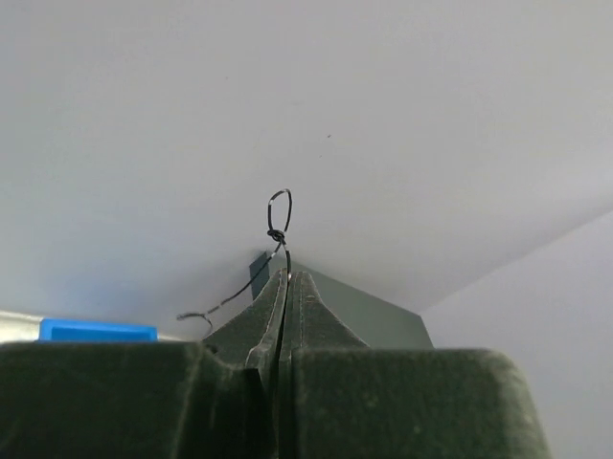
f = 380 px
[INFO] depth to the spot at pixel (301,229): 55.5 cm
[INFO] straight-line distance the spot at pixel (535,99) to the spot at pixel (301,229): 34.7 cm
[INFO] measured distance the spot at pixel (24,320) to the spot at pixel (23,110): 36.4 cm
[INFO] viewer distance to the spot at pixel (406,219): 60.3 cm
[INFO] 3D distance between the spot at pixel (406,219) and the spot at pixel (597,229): 45.3 cm
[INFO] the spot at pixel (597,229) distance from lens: 75.2 cm
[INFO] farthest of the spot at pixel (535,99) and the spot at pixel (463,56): The spot at pixel (535,99)
